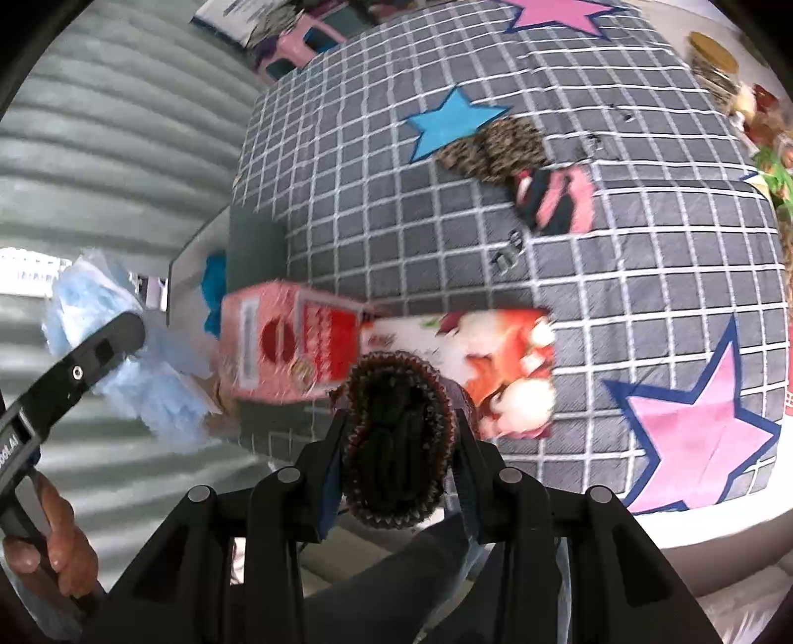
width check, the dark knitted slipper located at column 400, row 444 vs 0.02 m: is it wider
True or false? True.
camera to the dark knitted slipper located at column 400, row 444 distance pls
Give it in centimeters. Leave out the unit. 8.6
